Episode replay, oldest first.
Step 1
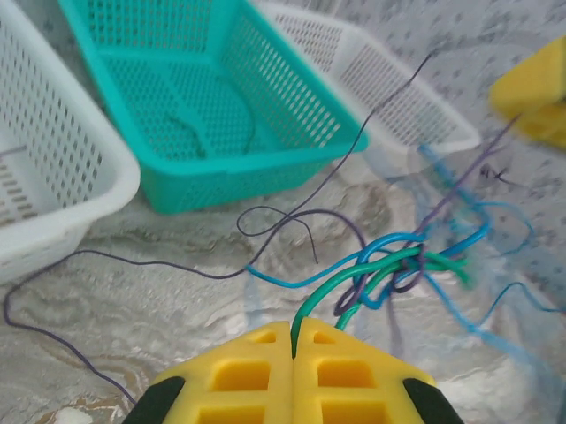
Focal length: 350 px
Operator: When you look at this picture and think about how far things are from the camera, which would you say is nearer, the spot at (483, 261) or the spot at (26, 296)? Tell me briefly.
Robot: That would be the spot at (26, 296).
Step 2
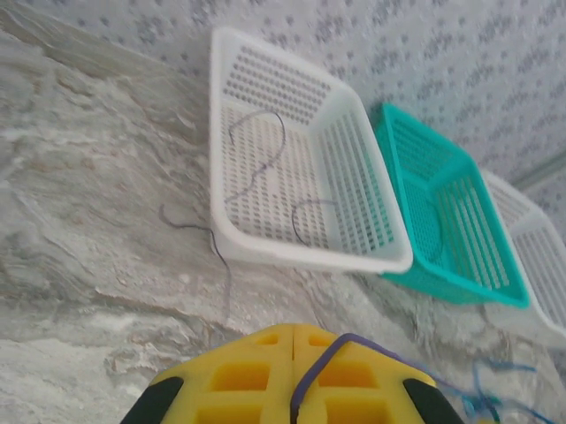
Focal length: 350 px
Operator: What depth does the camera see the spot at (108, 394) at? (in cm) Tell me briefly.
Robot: Roughly 28.5 cm.
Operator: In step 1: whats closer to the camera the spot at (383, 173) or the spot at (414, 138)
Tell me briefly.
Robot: It looks like the spot at (383, 173) is nearer.
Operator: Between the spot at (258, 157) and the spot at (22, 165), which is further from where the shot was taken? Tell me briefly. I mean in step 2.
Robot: The farther one is the spot at (258, 157).
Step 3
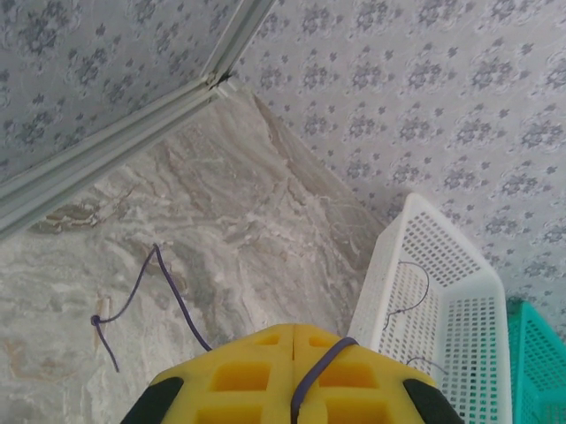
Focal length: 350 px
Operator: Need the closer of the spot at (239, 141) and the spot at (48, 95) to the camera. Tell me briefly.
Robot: Going with the spot at (48, 95).
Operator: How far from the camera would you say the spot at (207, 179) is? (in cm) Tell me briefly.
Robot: Maybe 48.6 cm.
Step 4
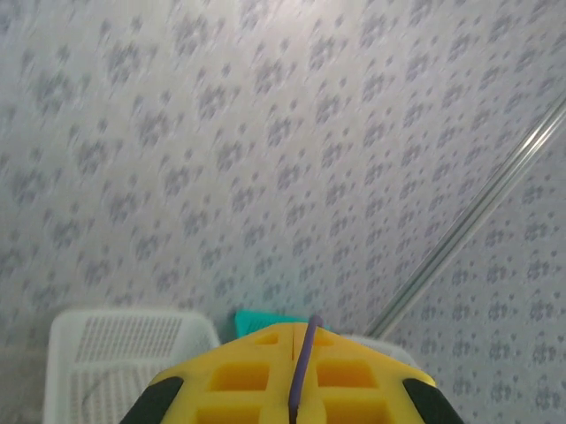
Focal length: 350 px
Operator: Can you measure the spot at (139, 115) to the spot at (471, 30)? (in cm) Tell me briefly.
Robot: The distance is about 55.2 cm.
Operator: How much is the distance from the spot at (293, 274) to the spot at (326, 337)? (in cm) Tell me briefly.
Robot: My estimate is 67.5 cm.
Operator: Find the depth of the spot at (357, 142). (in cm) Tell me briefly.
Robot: About 61.7 cm.
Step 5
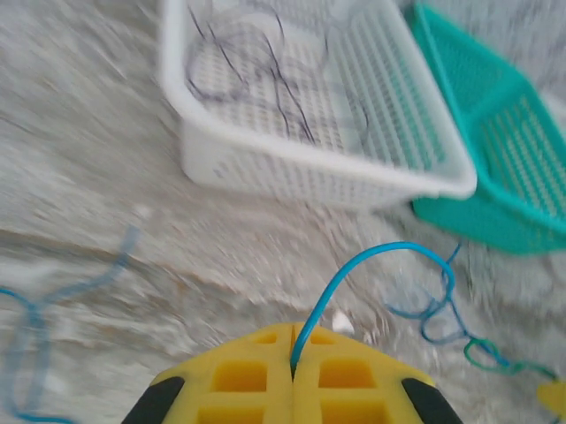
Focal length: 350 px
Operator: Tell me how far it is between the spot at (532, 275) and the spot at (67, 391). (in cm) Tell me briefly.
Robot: The distance is about 54.0 cm.
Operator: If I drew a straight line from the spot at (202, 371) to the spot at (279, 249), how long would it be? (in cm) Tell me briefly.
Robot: Roughly 22.6 cm in a straight line.
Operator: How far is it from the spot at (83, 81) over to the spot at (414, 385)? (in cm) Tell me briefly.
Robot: Straight line: 32.1 cm.
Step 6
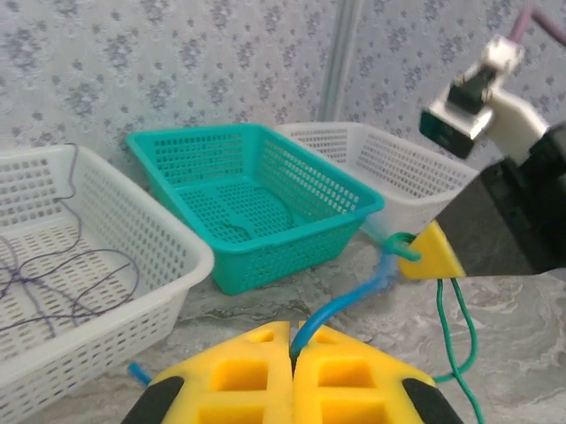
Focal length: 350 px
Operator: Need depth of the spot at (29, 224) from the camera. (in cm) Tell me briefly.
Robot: 47.0 cm.
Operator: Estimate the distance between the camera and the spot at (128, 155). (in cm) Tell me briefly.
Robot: Roughly 57.7 cm.
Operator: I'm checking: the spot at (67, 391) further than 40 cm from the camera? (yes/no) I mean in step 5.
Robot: no
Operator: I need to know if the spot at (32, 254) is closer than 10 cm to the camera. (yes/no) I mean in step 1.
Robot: no
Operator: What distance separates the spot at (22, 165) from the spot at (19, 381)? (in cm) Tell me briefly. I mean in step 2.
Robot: 20.3 cm
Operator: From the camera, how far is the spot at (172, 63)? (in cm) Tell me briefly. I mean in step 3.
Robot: 49.6 cm, roughly.
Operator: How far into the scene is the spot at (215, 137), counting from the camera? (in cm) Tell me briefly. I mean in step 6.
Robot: Estimated at 64.1 cm.
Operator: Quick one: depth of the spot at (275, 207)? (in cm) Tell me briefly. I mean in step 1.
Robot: It's roughly 41.5 cm from the lens.
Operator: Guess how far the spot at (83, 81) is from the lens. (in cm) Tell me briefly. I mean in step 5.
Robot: 28.1 cm from the camera.
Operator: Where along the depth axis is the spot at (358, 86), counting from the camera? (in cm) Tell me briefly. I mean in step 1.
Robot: I'd say 68.0 cm.
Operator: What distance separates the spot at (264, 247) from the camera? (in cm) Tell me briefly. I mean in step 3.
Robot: 49.2 cm or so.
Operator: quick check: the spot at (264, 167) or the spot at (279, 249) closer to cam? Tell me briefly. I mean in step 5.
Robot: The closer one is the spot at (264, 167).
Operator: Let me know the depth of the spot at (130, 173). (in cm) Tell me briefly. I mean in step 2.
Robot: 40.3 cm or so.
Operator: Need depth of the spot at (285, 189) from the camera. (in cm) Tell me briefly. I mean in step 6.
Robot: I'd say 62.6 cm.
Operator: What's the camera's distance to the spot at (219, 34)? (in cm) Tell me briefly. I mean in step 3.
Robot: Somewhere near 55.2 cm.
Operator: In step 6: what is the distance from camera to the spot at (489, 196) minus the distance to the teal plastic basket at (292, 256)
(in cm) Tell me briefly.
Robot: Roughly -24.2 cm.
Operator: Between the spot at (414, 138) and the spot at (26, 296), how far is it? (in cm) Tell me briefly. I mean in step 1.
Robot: Approximately 58.2 cm.
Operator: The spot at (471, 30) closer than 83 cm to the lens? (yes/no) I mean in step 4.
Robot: yes
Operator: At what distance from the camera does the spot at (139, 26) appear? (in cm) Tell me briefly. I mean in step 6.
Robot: About 50.0 cm from the camera.
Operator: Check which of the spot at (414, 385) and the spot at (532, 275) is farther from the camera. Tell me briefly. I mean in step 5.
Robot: The spot at (532, 275), it's more distant.
